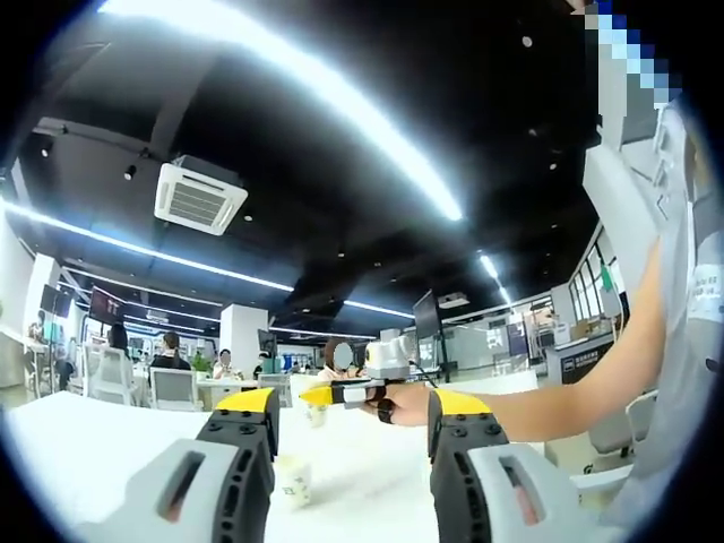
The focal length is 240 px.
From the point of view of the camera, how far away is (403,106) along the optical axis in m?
1.513

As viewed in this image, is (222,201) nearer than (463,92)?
No

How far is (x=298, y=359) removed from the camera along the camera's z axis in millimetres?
6302

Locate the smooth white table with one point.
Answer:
(80, 447)

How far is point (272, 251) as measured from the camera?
337.6cm

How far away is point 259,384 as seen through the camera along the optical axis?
2563mm

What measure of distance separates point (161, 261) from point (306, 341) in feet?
14.354

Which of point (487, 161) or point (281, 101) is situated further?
point (487, 161)

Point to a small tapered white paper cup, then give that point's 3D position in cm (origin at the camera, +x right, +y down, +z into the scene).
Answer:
(295, 480), at (-8.9, 27.5, 24.4)

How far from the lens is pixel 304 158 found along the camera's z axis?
195.2 centimetres

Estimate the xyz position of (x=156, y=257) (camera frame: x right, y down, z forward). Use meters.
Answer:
(-3.646, -0.498, 3.127)

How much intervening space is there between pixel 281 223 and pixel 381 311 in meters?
4.140

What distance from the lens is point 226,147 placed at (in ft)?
5.388

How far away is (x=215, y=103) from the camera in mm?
1206

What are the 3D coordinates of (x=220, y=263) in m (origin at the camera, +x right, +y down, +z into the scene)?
(-2.313, -0.365, 3.483)

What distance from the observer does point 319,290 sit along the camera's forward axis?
4.915 m

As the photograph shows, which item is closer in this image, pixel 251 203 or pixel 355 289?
pixel 251 203

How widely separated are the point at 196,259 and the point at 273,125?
9.028 ft

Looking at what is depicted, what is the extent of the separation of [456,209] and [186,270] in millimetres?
4671
